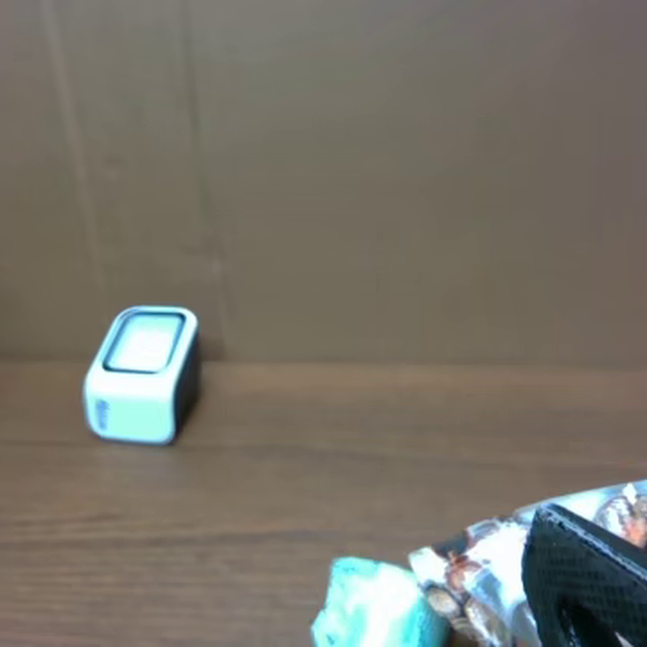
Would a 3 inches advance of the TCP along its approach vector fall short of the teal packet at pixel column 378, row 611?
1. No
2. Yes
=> 2
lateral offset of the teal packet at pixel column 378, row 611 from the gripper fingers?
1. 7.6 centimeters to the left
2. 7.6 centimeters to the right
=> 2
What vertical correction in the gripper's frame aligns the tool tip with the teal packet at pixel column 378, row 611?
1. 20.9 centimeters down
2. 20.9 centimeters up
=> 1
